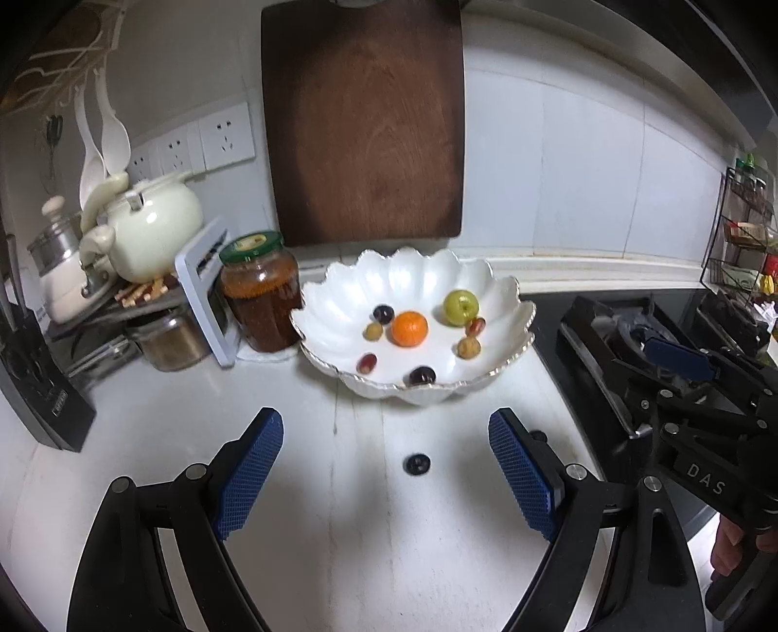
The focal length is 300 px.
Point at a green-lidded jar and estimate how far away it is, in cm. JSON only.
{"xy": [260, 275], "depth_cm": 31.6}
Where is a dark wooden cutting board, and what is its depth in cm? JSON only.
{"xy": [363, 91], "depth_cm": 29.1}
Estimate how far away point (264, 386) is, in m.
0.34
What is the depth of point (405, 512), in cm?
21.7
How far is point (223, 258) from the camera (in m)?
0.30
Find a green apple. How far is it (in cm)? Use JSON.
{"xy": [460, 306], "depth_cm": 36.9}
